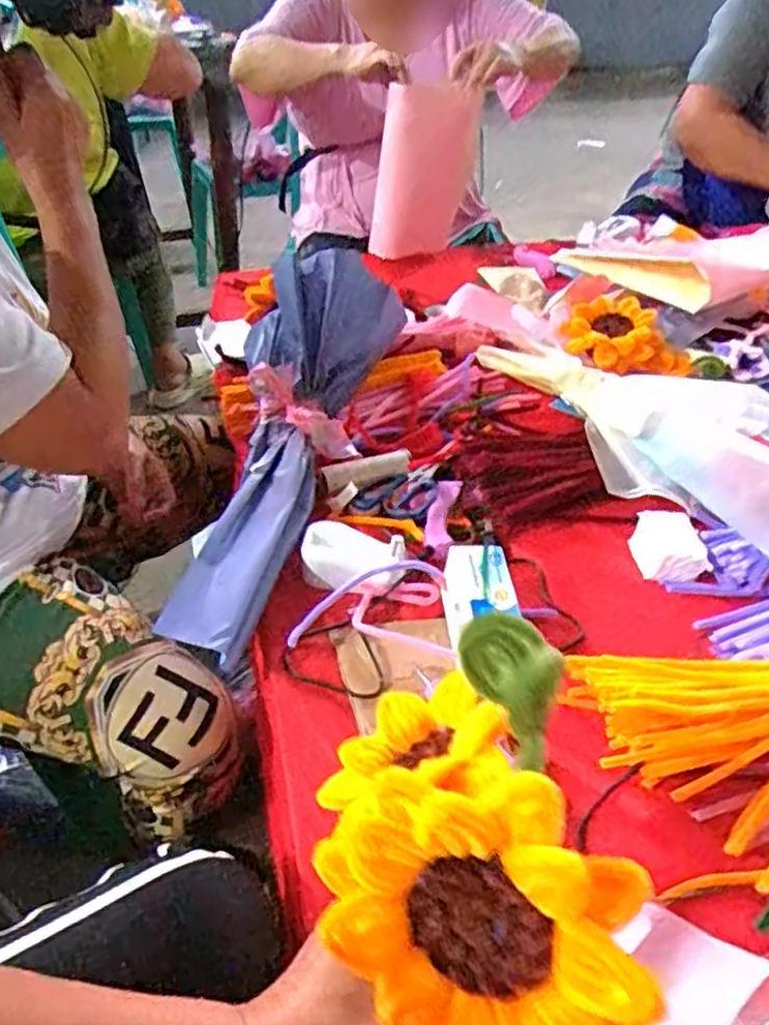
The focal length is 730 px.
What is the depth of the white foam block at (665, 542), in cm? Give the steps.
Endpoints: (628, 547), (706, 547)
Actual size ≈ 7.5 cm
Size in pixels = 706 − 628 = 78 px
Distance from the camera = focal length × actual size ÷ size in pixels = 730 × 7.5 ÷ 78 = 70.2 cm
